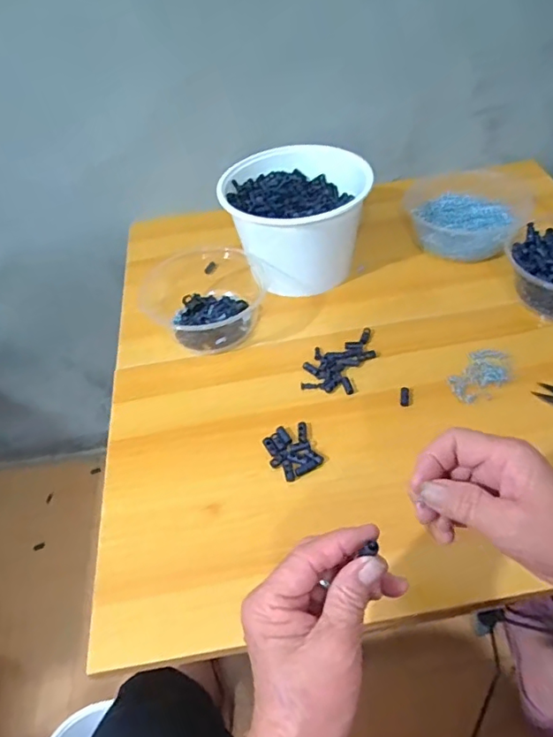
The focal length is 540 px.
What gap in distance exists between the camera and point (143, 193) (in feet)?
2.450

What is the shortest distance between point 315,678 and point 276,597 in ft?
0.132

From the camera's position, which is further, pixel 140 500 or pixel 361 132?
pixel 361 132

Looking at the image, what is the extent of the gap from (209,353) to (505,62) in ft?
1.632

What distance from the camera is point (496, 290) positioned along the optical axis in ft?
1.902

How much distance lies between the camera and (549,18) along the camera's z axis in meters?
0.611

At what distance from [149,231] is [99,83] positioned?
18.4 centimetres

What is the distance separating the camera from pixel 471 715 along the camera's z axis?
2.290ft

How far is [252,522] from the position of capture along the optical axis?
433mm

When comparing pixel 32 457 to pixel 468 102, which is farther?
pixel 32 457

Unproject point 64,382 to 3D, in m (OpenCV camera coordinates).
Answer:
(-0.363, 0.023, 0.926)

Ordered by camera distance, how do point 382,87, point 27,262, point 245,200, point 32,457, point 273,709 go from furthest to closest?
1. point 32,457
2. point 27,262
3. point 382,87
4. point 245,200
5. point 273,709

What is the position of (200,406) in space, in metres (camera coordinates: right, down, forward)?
(-0.073, 0.036, 0.513)

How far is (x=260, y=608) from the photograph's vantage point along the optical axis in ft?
0.900

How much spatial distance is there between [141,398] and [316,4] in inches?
18.80

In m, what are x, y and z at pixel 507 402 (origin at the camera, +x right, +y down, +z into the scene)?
(0.204, 0.030, 0.477)

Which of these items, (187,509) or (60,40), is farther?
(60,40)

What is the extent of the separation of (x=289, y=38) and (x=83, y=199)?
33.9cm

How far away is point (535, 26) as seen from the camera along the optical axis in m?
0.618

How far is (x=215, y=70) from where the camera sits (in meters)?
0.643

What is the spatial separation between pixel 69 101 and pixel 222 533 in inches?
22.05

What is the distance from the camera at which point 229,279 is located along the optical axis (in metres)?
0.634

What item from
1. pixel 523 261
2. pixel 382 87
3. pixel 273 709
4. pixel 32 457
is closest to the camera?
pixel 273 709
